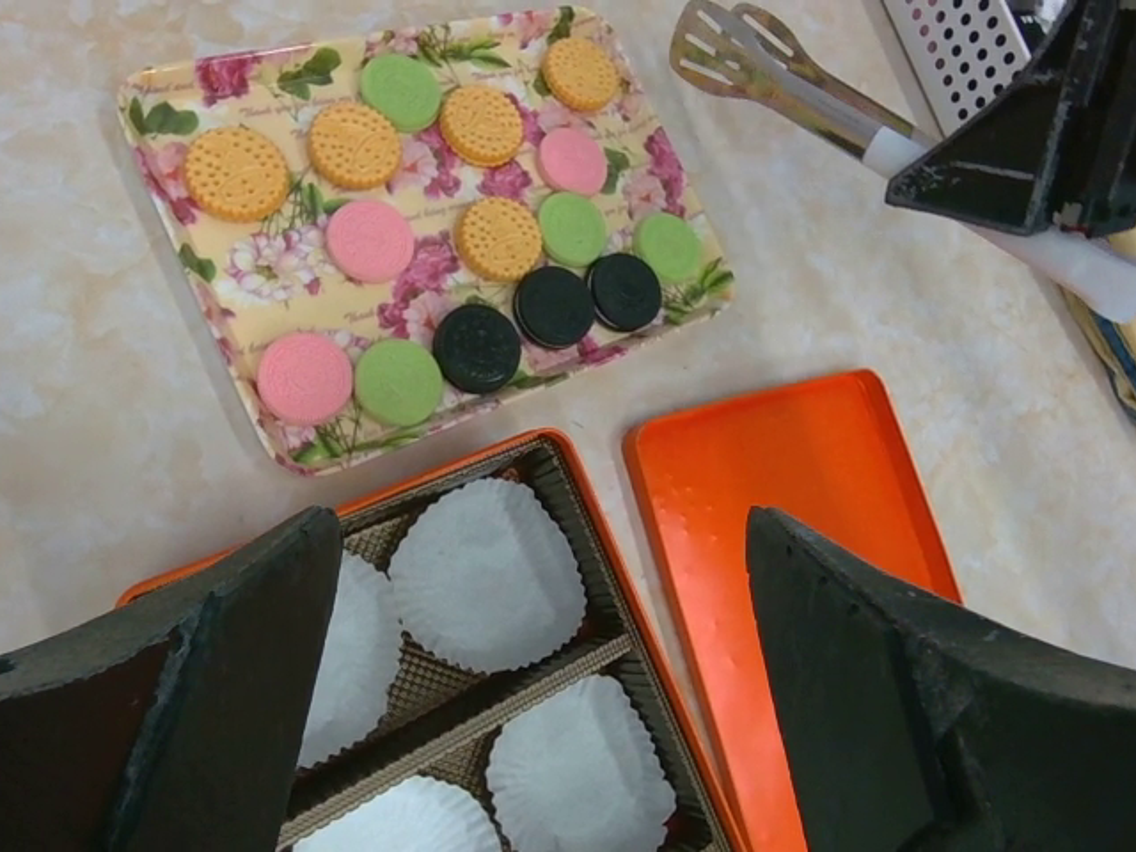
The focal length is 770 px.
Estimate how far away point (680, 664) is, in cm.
41.8
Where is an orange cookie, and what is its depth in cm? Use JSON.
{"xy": [352, 137], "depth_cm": 39.7}
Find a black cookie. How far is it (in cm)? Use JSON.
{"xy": [478, 345], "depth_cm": 39.5}
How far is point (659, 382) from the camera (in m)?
0.455
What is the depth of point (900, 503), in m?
0.509
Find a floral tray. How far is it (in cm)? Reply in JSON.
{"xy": [274, 291], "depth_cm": 37.2}
